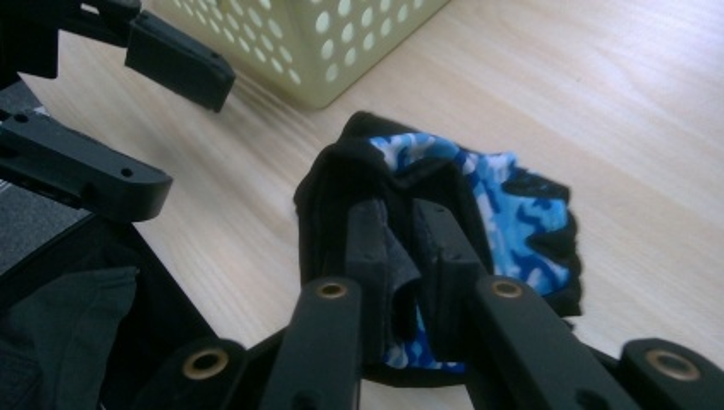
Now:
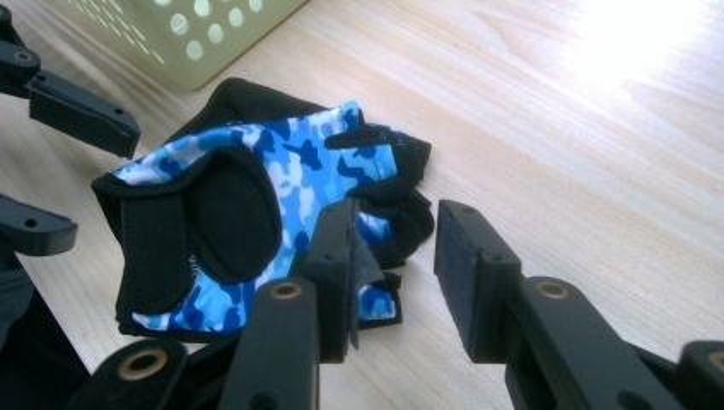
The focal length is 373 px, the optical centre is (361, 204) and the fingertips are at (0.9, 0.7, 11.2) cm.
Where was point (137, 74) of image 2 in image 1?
[259, 90]
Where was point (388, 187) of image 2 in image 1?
[560, 237]
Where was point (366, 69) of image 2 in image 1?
[492, 98]
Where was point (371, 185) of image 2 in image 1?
[545, 234]
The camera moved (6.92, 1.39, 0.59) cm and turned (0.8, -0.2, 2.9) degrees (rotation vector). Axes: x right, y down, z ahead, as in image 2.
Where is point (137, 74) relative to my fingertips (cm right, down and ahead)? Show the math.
Same point in image 1: (259, 90)
Lens distortion: small
With the camera's turn undone = (259, 90) rotated by (-0.8, 0.2, -2.9) degrees = (255, 101)
Parallax in x = 255 - 137 = 118 px
Pixels from centre = 255 - 361 = -106 px
Depth = (focal length · move right - pixels from centre · move ahead) / parallax = (373 · 6.92 - (-106) · 0.59) / 118 = (2581.16 - (-62.54)) / 118 = 2643.7 / 118 = 22.4 cm
Right of the camera ≈ -13.6 cm
Down from the camera ≈ -7.9 cm
From the fingertips = (right, down, depth) - fingertips = (-13.6, -7.9, 22.4) - (0.9, 0.7, 11.2) = (-14.5, -8.6, 11.2) cm
If I closed now, would that point be between the fingertips? no
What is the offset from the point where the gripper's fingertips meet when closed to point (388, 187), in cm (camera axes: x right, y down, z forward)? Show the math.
Same point in image 1: (560, 237)
Lens distortion: small
With the camera's turn undone = (560, 237) rotated by (-0.8, 0.2, -2.9) degrees = (563, 232)
Parallax in x = 563 - 388 = 175 px
Pixels from centre = 563 - 361 = 202 px
Depth = (focal length · move right - pixels from centre · move ahead) / parallax = (373 · 6.92 - 202 · 0.59) / 175 = (2581.16 - 119.18) / 175 = 2461.98 / 175 = 14.1 cm
Right of the camera = (x - centre x) · depth / focal length = (388 - 361) · 14.1 / 373 = 1.0 cm
Down from the camera = (y - centre y) · depth / focal length = (187 - 204) · 14.1 / 373 = -0.6 cm
From the fingertips = (right, down, depth) - fingertips = (1.0, -0.6, 14.1) - (0.9, 0.7, 11.2) = (0.1, -1.3, 2.9) cm
If I closed now, would that point be between the fingertips? no
